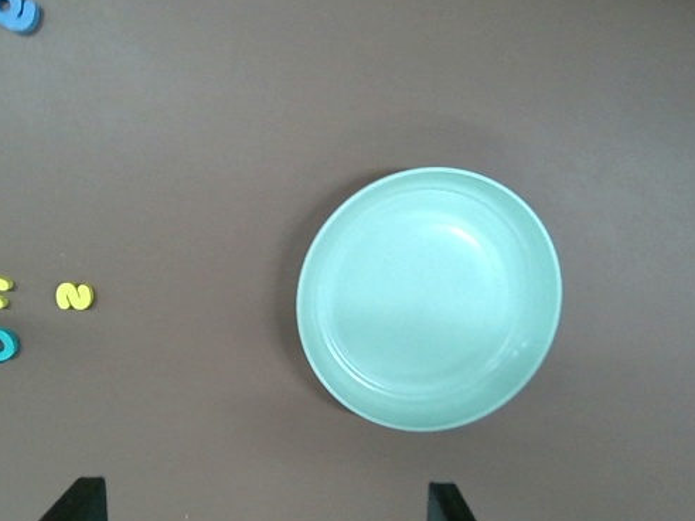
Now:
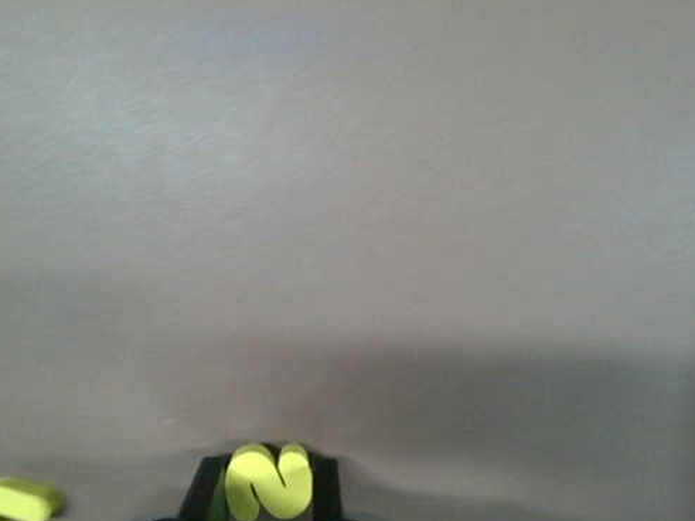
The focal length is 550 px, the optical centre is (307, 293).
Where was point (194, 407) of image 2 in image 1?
[74, 249]
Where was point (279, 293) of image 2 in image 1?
[111, 206]
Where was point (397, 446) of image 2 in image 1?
[155, 271]
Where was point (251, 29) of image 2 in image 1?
[105, 96]
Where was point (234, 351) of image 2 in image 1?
[91, 228]
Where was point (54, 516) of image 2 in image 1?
[10, 290]
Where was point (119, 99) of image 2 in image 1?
[47, 118]
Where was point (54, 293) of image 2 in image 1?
[15, 197]
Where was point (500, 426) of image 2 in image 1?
[196, 266]
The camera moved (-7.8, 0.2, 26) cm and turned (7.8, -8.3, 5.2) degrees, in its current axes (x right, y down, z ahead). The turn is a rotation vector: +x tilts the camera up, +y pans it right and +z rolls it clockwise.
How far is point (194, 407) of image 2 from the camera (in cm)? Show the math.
Same point in image 1: (74, 249)
Lens distortion: small
With the camera's turn undone = (74, 249) rotated by (-7.8, 8.3, -5.2) degrees = (163, 341)
Shift in y = 341 - 407 = -66 px
Pixels from centre = 341 - 293 = 48 px
Depth = (focal length · move down - pixels from centre · move ahead) / shift = (550 · 0.2 - 48 · 26) / (-66) = (110 - 1248) / (-66) = -1138 / (-66) = 17.2 cm
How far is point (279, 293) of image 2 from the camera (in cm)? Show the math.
Same point in image 1: (111, 206)
Lens distortion: small
With the camera's turn undone = (111, 206) rotated by (-7.8, 8.3, -5.2) degrees = (195, 297)
Shift in x = 195 - 279 = -84 px
Pixels from centre = 195 - 307 = -112 px
Depth = (focal length · move right - pixels from centre · move ahead) / shift = (550 · (-7.8) - (-112) · 26) / (-84) = (-4290 - (-2912)) / (-84) = -1378 / (-84) = 16.4 cm
